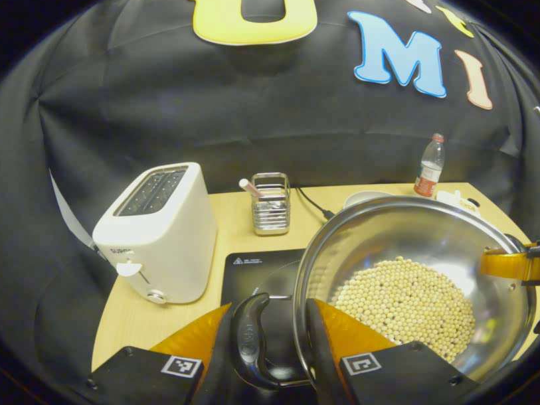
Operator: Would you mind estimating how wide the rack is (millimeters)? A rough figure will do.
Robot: The rack: about 78 millimetres.
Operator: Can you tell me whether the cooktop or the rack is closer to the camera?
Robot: Going with the cooktop.
